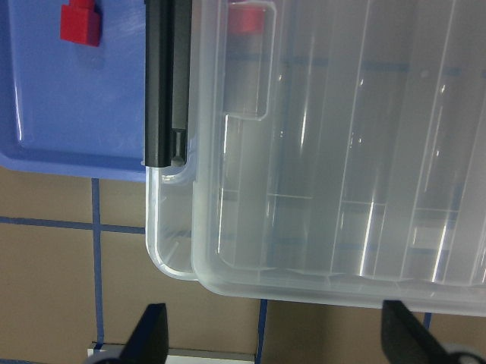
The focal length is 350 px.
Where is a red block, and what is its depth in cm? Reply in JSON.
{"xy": [80, 20], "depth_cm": 39.5}
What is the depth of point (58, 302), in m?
0.52
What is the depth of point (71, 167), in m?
0.44
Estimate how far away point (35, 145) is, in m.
0.46
